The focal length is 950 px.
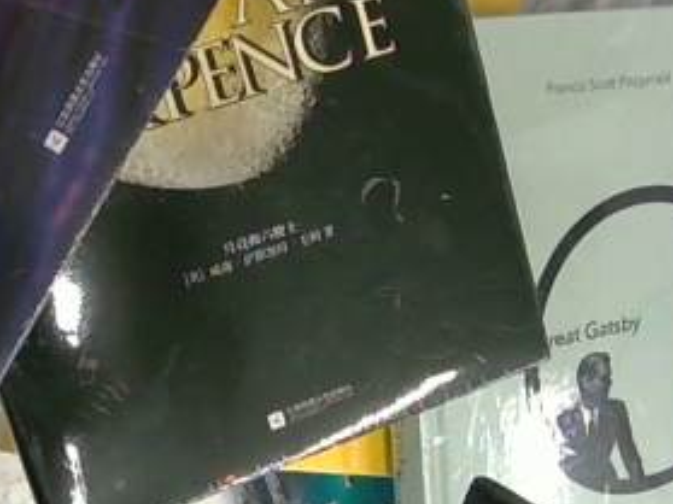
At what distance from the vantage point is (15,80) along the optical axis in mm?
209

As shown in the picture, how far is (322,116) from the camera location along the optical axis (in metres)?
0.257

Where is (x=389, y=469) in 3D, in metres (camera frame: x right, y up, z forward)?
(0.017, -0.071, 0.311)

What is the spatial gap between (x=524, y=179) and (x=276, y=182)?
9.1 cm

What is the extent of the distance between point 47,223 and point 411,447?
0.457ft

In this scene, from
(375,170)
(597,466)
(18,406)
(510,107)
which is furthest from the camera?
(597,466)

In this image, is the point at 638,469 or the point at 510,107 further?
the point at 638,469

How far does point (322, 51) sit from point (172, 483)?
12.0 cm

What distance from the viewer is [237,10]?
246 millimetres

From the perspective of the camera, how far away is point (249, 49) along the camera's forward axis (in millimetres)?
248

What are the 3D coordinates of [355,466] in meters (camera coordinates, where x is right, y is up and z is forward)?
(0.006, -0.069, 0.303)

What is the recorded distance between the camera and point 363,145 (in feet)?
0.856

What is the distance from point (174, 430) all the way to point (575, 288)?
5.69 inches

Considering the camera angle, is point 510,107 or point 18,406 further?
point 510,107

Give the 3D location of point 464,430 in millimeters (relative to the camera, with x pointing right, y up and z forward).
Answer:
(39, -56, 300)

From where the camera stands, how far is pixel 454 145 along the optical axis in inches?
10.68

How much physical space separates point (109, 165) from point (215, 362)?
0.197 feet

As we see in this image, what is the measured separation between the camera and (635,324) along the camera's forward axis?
0.335 m

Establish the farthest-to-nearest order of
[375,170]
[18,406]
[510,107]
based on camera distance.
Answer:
1. [510,107]
2. [375,170]
3. [18,406]

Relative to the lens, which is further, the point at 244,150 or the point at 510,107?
the point at 510,107

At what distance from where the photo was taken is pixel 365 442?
303 millimetres

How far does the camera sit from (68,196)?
217 millimetres

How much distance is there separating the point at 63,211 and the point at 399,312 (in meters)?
0.099
